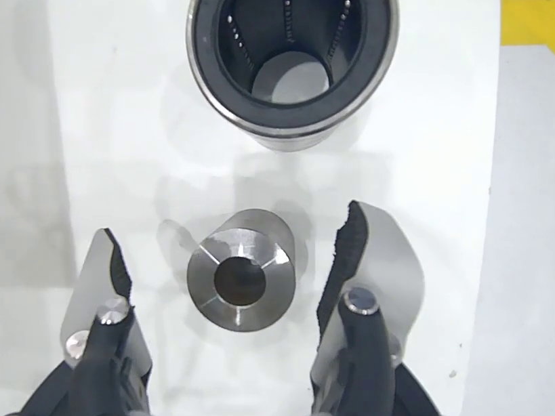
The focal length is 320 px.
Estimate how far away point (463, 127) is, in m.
0.130
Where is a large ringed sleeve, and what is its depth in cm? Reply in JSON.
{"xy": [292, 57], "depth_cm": 13.9}
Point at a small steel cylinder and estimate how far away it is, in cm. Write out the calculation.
Position in the image: (238, 279)
Endpoints: (187, 270), (294, 270)
Span in pixels = 294 - 187 = 107 px
Actual span ~ 3.7 cm
Distance from the camera = focal length * actual span / span in pixels = 320 * 3.7 / 107 = 11.1 cm
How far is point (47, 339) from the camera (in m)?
0.192
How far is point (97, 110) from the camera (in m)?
0.161
